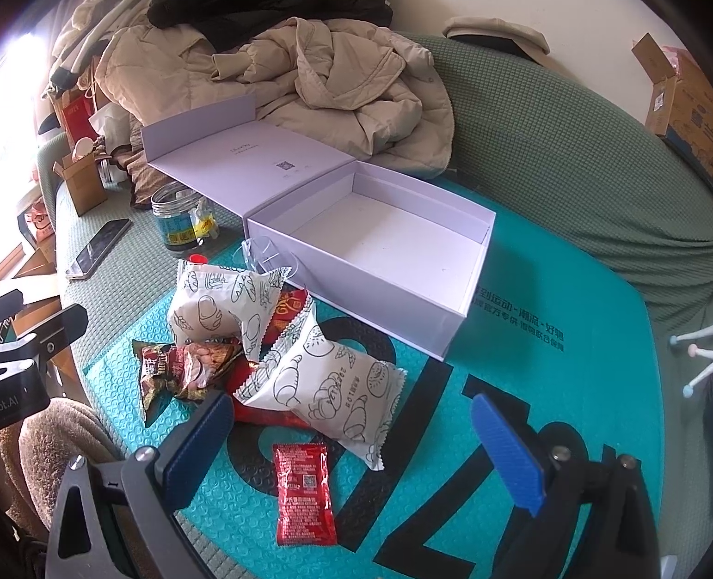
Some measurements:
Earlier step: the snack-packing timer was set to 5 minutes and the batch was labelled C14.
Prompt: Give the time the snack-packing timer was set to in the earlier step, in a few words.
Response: 5 minutes

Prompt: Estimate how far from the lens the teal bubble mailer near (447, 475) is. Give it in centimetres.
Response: 17.1

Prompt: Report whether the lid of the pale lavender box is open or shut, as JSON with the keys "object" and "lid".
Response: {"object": "pale lavender box", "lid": "open"}

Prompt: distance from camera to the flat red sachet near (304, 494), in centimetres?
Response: 15.1

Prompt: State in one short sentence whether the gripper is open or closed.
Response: The gripper is open.

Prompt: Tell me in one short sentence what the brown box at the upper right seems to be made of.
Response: It seems to be made of cardboard.

